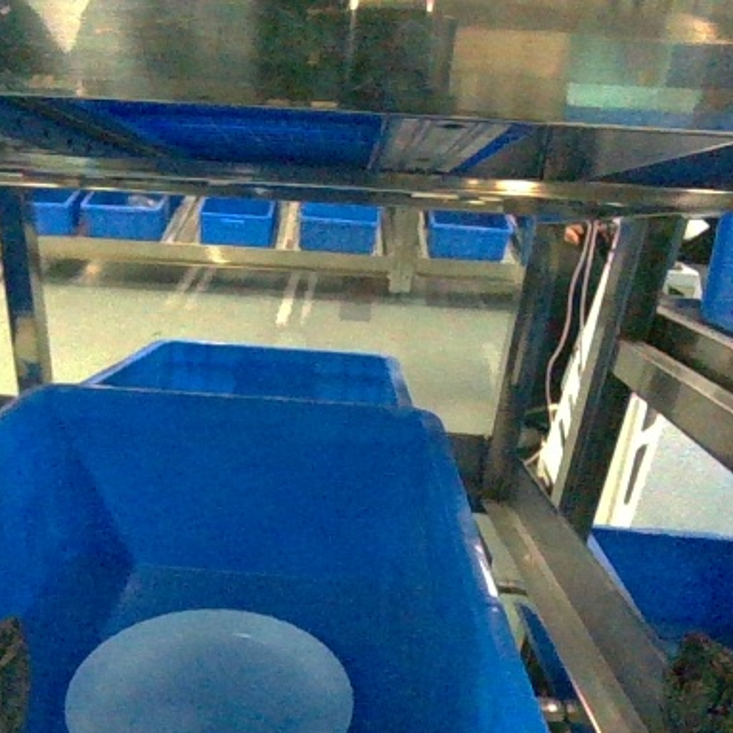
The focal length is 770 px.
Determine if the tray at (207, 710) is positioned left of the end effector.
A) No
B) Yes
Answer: B
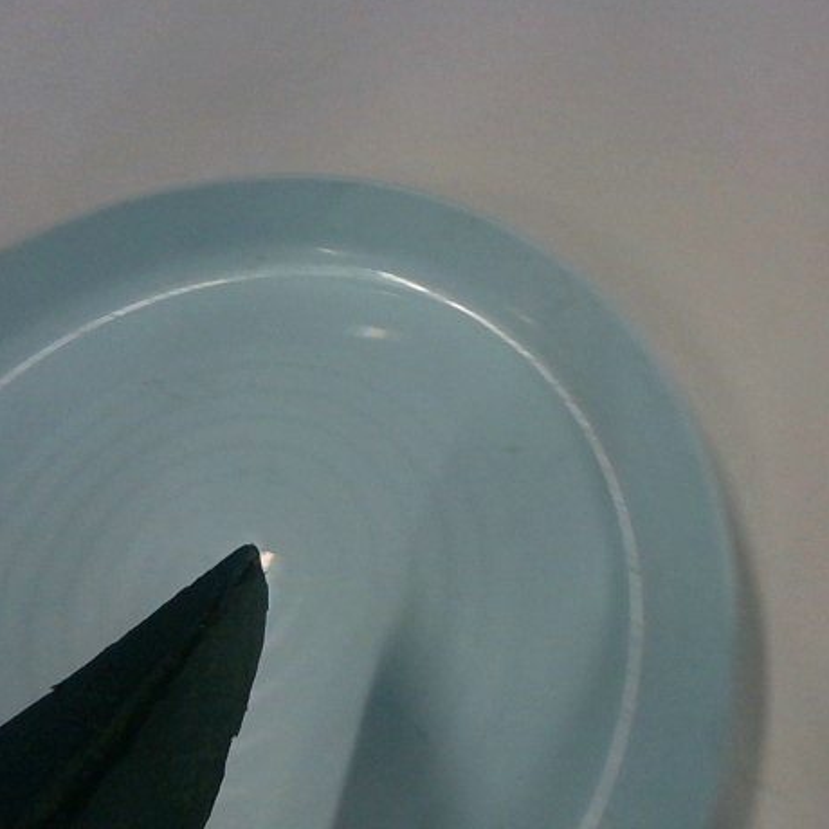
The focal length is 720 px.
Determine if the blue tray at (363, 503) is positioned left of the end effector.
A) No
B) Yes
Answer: B
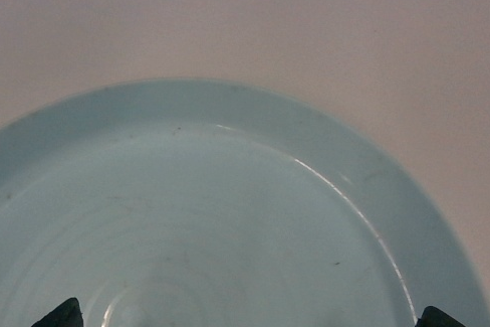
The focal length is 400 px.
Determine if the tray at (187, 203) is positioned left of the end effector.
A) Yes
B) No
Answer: A
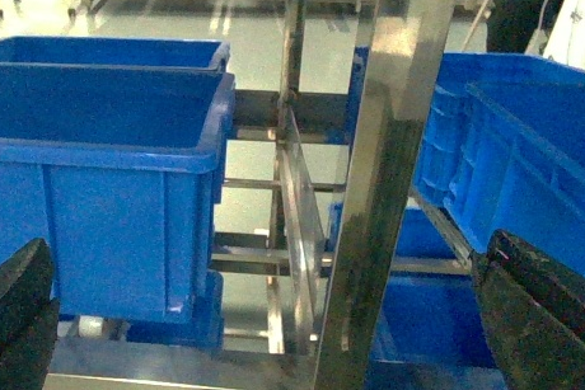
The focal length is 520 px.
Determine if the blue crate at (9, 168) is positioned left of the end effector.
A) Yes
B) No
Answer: A
